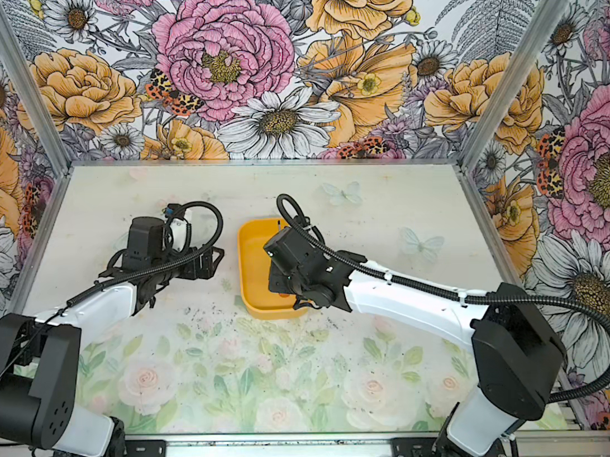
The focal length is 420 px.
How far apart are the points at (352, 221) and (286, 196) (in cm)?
44.5
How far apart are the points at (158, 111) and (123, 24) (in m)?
0.246
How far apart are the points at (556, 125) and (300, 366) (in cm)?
75.7
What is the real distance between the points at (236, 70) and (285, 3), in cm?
19.7
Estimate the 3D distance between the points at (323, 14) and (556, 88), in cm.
53.3
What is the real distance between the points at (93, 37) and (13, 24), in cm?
17.4
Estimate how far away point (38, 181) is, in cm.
115.1
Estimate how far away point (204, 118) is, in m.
1.165
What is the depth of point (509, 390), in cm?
46.4
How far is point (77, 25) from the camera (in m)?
0.961
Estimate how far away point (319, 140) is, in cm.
122.9
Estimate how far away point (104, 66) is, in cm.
103.9
